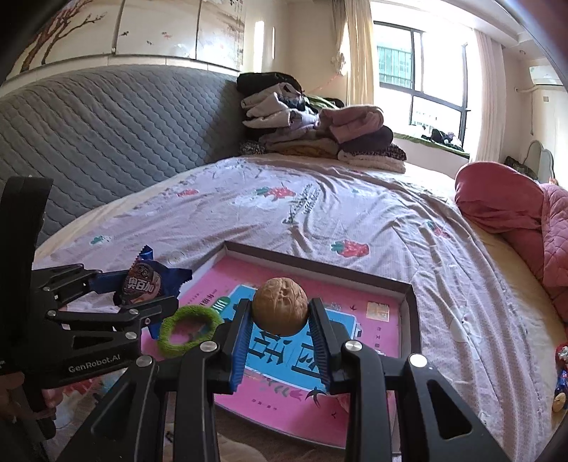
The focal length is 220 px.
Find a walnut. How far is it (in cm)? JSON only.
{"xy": [280, 306], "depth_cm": 10.5}
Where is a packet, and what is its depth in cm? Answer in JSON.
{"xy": [145, 284], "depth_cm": 15.7}
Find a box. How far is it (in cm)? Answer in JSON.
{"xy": [408, 288], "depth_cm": 26.5}
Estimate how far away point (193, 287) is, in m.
0.296
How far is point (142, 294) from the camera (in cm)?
15.3
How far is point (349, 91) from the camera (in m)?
1.952
